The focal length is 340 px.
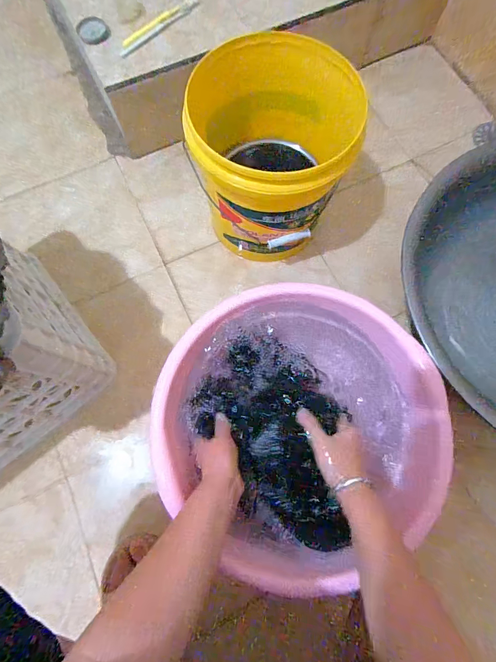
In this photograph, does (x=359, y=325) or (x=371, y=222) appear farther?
(x=371, y=222)

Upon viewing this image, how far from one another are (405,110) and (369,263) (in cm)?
44.2

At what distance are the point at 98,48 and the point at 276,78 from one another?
0.365 metres

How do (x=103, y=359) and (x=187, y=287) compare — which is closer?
(x=103, y=359)

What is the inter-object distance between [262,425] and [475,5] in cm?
96.6

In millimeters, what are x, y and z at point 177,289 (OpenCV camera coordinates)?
(-144, -85, 682)

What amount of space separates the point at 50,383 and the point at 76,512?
24.6cm

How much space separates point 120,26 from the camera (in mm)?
670

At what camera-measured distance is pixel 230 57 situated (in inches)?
21.07

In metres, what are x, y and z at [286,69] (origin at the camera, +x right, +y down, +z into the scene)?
(0.064, -0.433, 0.555)

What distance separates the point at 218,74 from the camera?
0.551 metres

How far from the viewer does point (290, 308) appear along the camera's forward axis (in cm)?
52.9

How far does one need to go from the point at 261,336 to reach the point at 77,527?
1.499ft

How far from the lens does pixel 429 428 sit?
0.463 metres

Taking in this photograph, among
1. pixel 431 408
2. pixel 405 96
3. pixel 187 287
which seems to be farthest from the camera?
pixel 405 96

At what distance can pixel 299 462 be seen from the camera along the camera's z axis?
1.388 ft

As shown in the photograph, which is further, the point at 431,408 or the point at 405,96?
the point at 405,96

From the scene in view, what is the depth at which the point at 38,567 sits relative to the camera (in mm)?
541

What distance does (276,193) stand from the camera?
516 mm

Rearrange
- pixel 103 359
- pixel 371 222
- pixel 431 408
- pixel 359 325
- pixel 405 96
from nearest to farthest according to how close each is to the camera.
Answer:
pixel 431 408
pixel 359 325
pixel 103 359
pixel 371 222
pixel 405 96

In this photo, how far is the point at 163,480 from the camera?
0.432 metres

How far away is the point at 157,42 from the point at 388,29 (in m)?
0.534

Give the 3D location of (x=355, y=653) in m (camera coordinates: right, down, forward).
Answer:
(0.096, 0.285, 0.297)
